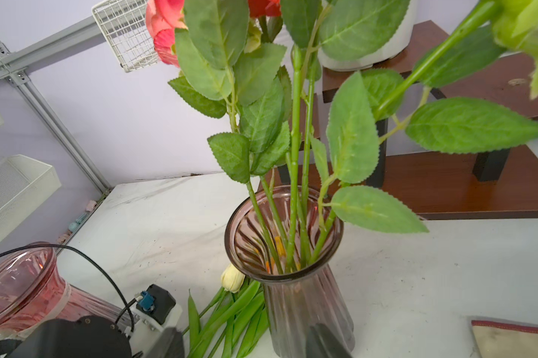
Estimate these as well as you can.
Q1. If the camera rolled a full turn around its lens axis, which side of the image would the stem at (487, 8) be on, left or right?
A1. right

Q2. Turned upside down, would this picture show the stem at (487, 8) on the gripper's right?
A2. no

